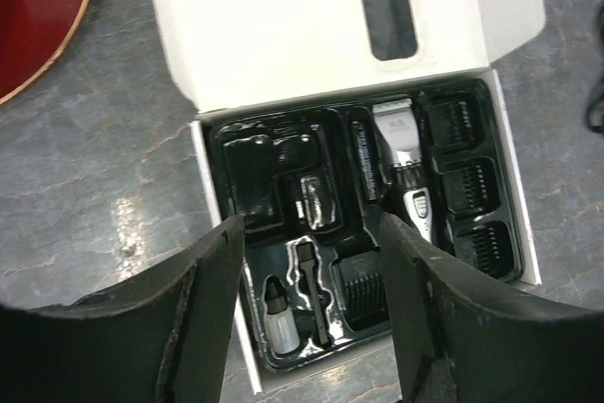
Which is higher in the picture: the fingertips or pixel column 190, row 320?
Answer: the fingertips
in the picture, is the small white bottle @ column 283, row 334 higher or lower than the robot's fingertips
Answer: lower
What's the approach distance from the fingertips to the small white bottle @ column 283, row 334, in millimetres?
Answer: approx. 16mm
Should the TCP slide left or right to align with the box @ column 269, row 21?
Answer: left
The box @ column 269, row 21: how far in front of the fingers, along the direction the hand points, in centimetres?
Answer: approx. 19cm
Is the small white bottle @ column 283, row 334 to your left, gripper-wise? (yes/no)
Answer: yes
